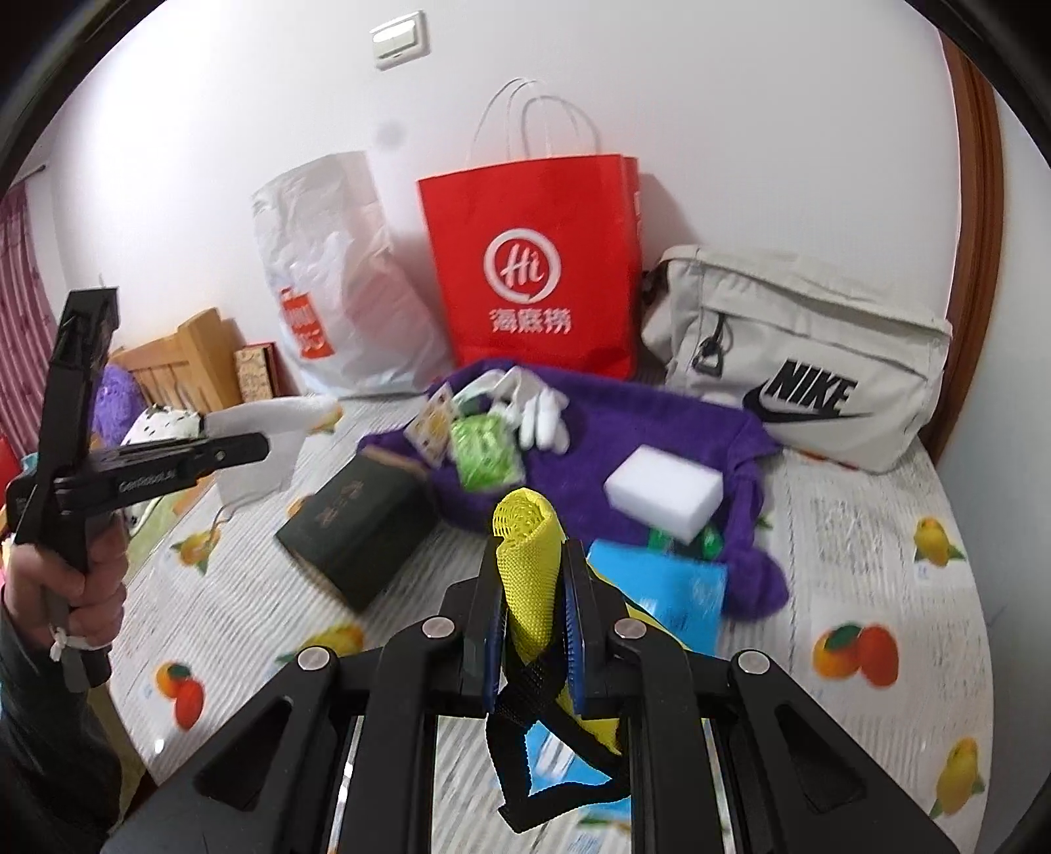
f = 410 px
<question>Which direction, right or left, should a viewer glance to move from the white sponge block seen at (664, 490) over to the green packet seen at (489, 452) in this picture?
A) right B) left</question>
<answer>B</answer>
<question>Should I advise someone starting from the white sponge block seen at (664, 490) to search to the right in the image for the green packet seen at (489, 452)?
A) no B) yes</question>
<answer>A</answer>
